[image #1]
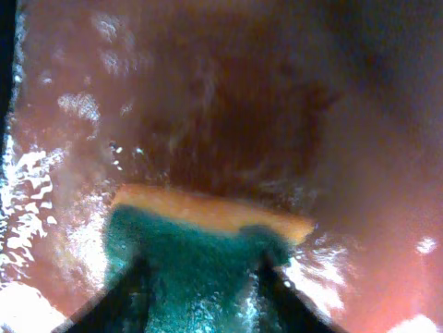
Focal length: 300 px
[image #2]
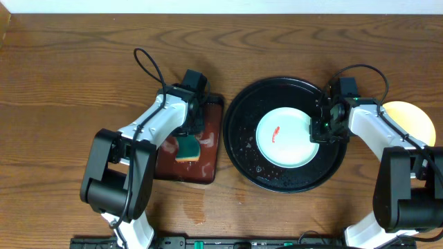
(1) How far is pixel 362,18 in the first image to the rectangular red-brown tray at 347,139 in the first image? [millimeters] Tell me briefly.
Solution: Estimated: 31 mm.
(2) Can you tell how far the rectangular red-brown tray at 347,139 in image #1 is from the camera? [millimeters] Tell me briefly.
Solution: Approximately 87 mm.
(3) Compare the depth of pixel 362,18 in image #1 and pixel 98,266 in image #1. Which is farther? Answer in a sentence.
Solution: It's pixel 98,266 in image #1.
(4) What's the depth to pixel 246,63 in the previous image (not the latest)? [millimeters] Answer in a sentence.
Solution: It's roughly 81 mm from the lens.
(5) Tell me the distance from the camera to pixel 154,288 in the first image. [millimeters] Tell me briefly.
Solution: 90 mm, roughly.
